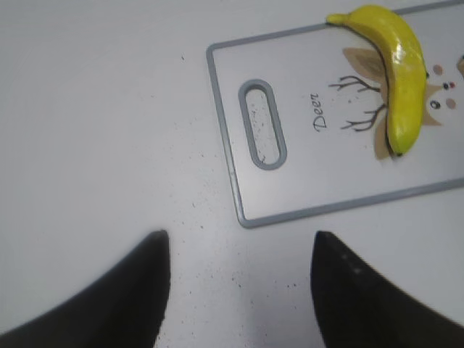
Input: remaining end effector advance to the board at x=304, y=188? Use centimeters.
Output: 24.1 centimetres
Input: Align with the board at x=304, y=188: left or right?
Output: right
